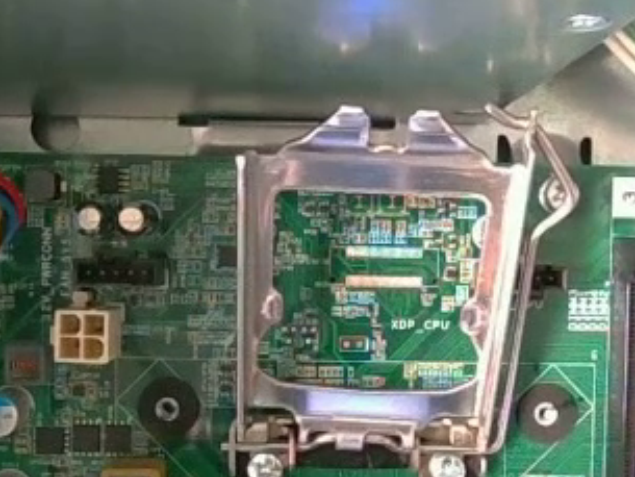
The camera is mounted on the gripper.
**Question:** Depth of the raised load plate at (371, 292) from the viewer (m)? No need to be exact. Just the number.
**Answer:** 0.16

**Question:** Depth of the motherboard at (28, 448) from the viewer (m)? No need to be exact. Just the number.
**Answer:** 0.16

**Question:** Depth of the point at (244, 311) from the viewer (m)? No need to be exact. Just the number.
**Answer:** 0.14

